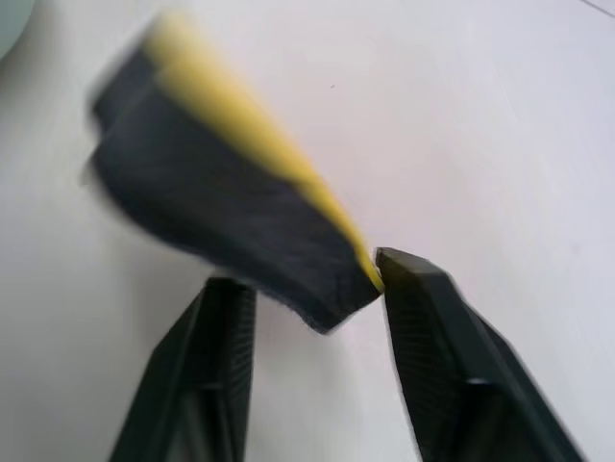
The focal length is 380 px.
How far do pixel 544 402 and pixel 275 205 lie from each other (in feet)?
0.189

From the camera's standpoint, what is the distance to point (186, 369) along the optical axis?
0.205 ft

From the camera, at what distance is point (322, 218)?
0.264 ft

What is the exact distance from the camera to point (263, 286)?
75 millimetres

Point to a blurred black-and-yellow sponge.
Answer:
(220, 202)

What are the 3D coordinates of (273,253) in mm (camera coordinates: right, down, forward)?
(-6, 5, 74)

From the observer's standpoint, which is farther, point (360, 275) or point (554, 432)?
point (360, 275)

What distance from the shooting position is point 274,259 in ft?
0.245

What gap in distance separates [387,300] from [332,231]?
0.068 feet

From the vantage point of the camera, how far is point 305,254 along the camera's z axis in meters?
0.078

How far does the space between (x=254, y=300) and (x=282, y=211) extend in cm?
1.9

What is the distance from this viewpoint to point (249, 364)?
0.075 meters

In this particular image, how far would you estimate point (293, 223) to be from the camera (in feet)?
0.251

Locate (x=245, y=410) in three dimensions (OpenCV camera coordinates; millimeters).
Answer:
(-11, 35, 74)

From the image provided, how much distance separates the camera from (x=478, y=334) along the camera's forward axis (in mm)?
63
